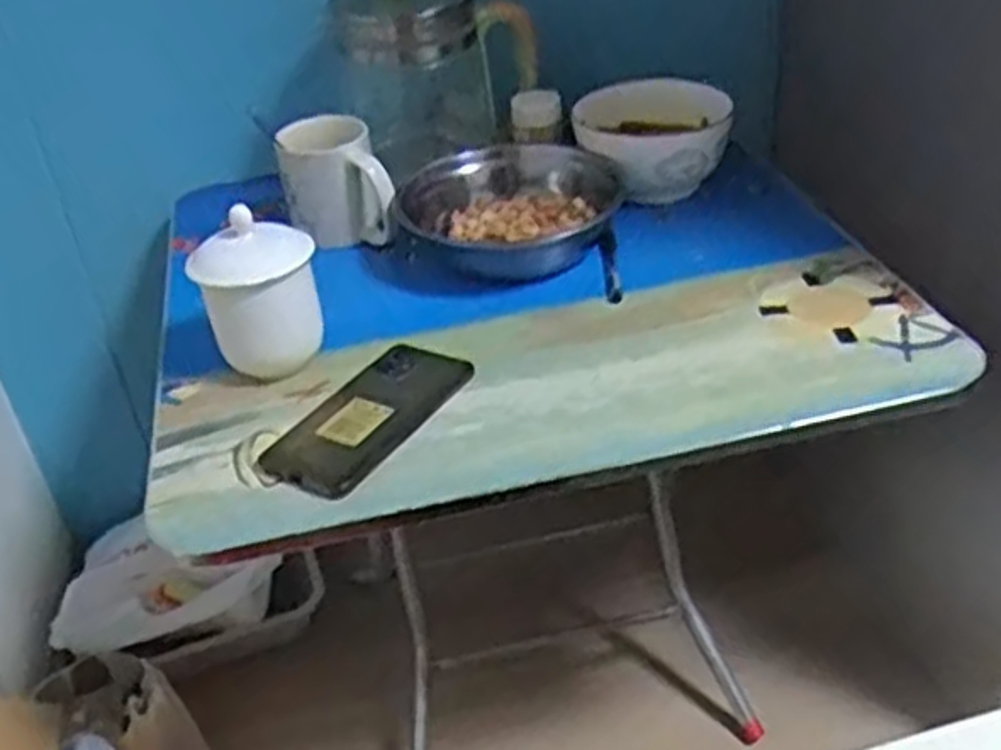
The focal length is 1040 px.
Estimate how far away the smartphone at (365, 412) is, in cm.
72.6
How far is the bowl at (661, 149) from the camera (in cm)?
95.5
